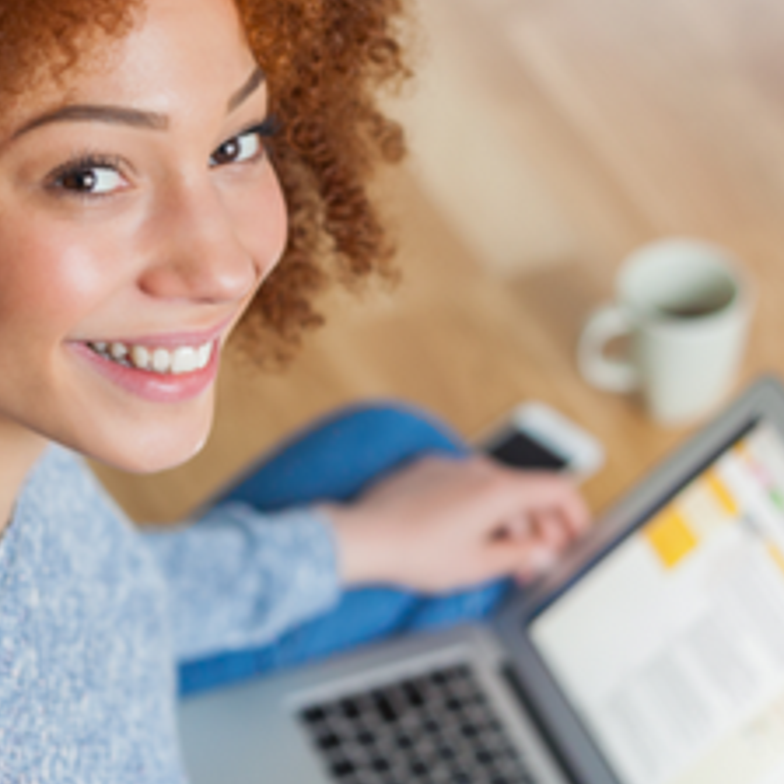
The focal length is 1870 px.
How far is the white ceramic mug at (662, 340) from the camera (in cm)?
193.3
